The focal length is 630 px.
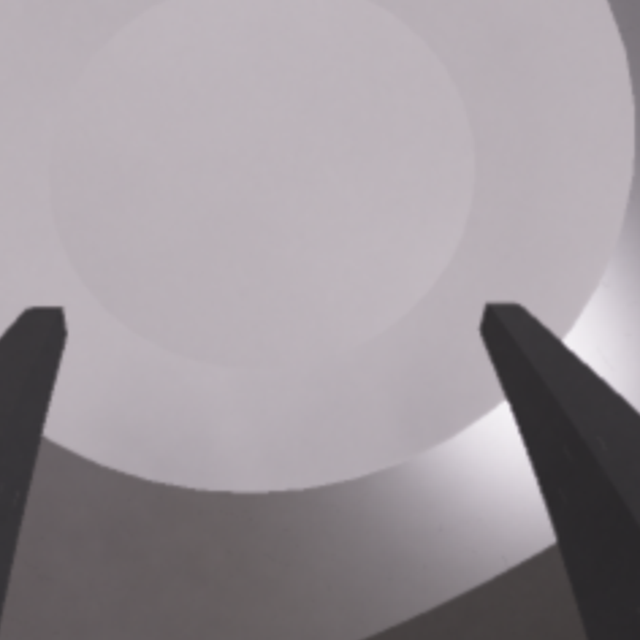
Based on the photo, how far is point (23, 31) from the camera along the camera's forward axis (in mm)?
147

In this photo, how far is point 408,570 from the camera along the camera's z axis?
13.77 inches

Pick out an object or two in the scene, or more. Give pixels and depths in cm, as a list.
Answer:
- plate (258, 134): 18.4 cm

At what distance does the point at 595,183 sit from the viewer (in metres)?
0.19

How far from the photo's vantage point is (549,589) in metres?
1.82

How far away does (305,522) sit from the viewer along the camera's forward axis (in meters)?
0.31

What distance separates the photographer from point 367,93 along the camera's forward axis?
0.18 m

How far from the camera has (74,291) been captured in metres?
0.20

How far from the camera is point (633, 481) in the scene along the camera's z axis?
8.4 centimetres
